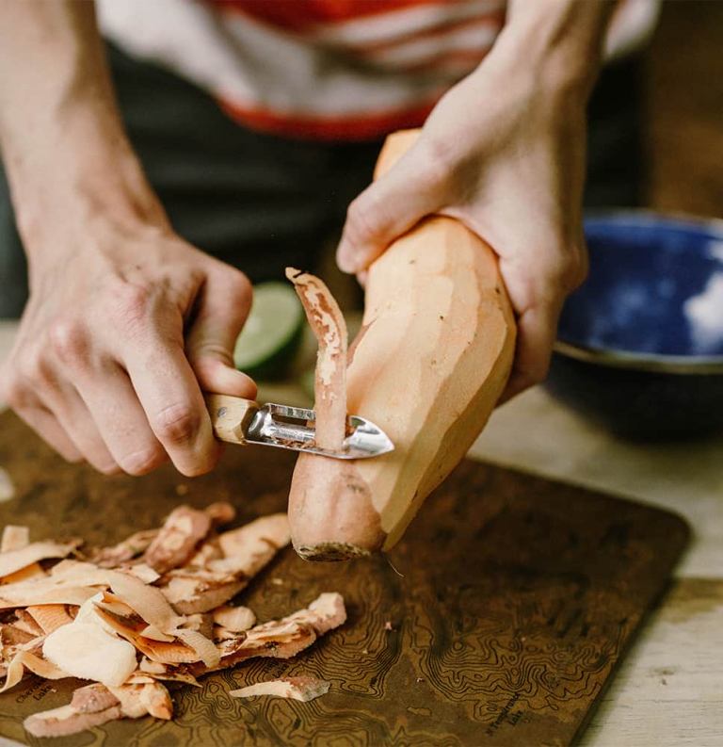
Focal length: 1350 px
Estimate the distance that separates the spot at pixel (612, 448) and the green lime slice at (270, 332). 216 mm
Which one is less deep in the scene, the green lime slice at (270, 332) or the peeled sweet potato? the peeled sweet potato
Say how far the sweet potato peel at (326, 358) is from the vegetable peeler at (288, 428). 34 mm
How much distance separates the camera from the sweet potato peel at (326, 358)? 538 mm
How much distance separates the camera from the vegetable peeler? 549 mm
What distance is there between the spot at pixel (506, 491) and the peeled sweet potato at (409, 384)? 174 mm
